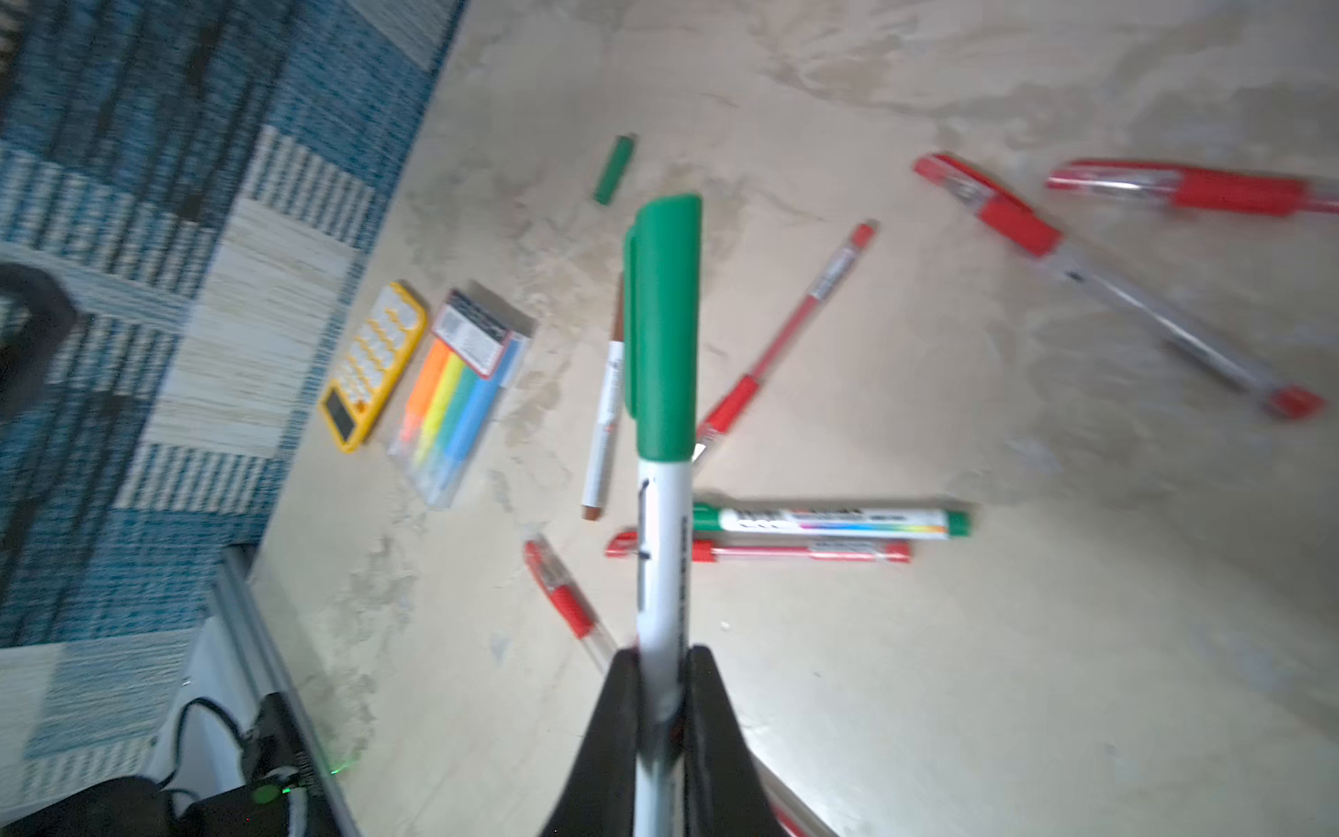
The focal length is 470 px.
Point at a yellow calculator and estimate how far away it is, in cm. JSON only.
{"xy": [365, 376], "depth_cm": 43.2}
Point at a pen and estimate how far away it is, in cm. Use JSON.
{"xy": [1057, 254], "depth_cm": 18.6}
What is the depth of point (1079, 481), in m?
0.170
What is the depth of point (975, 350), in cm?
19.6
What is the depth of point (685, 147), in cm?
30.1
